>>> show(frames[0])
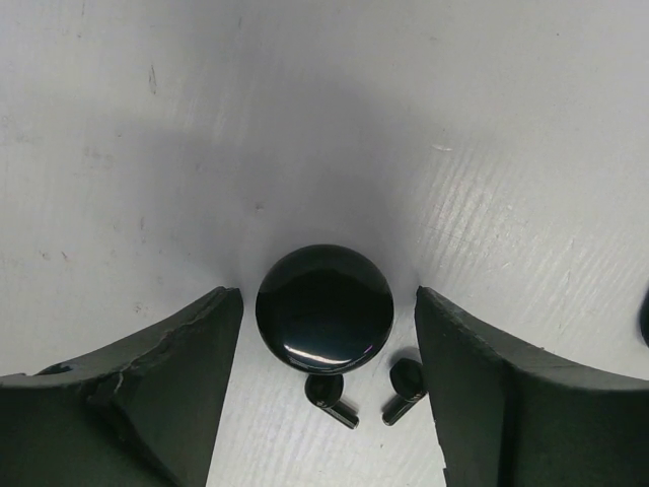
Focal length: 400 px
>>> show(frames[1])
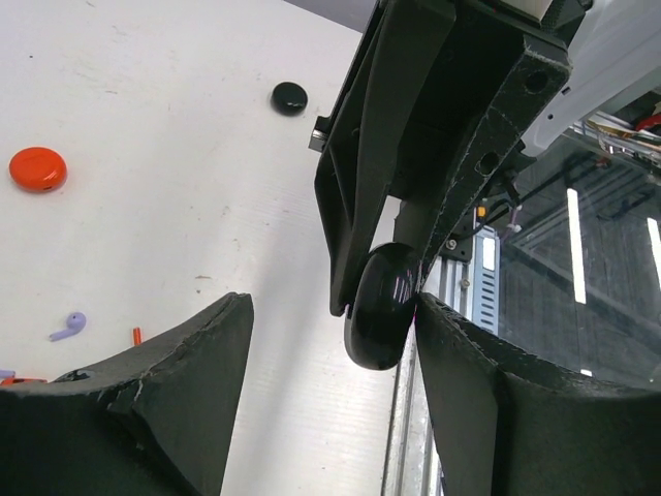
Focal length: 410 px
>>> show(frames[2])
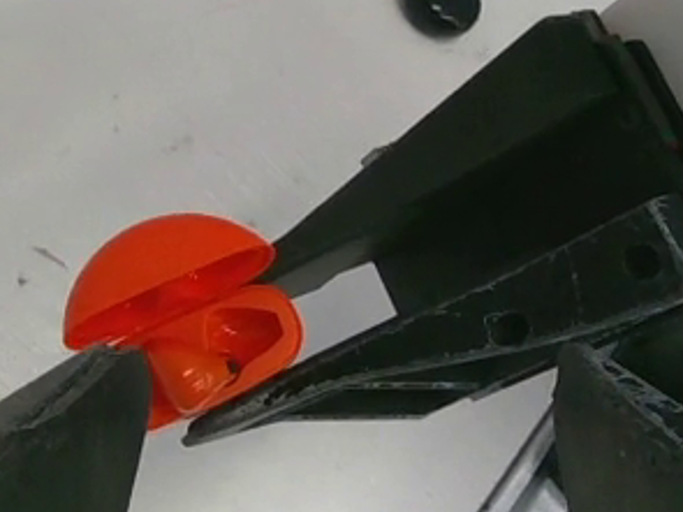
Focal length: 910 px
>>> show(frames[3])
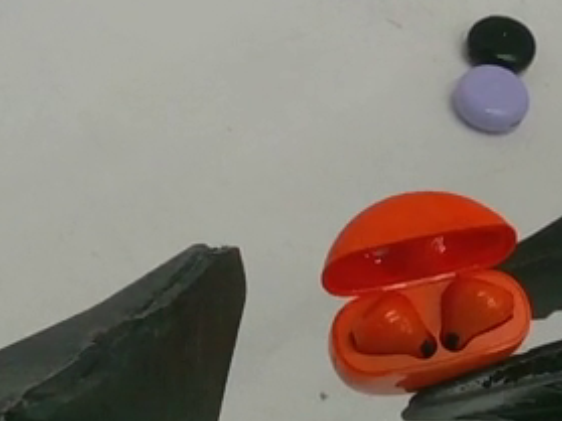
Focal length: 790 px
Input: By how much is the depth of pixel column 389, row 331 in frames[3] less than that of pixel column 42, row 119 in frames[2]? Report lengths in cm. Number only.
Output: 22.9
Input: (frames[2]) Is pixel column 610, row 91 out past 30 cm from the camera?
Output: No
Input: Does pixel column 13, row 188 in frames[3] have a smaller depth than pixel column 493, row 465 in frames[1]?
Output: No
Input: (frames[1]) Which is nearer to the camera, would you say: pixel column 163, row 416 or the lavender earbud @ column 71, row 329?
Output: pixel column 163, row 416
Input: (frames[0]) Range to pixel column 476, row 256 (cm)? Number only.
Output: 14.7
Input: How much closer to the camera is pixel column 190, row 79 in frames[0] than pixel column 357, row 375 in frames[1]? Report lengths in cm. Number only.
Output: 30.9
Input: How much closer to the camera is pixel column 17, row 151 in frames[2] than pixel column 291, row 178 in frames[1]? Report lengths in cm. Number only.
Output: 11.6
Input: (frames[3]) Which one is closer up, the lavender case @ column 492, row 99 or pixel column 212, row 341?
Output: pixel column 212, row 341
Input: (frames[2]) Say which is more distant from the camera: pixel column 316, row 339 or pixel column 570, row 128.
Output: pixel column 316, row 339
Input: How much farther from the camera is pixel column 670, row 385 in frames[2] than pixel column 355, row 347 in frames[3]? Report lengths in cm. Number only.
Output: 31.4
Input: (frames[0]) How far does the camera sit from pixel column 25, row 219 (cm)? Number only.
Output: 14.5
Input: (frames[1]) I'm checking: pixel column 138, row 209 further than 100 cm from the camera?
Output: No
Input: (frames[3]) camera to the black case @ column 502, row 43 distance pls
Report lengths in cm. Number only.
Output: 52.3
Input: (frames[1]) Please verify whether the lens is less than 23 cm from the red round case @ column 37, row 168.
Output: No
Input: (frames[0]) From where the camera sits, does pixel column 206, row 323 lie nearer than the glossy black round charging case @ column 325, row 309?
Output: Yes
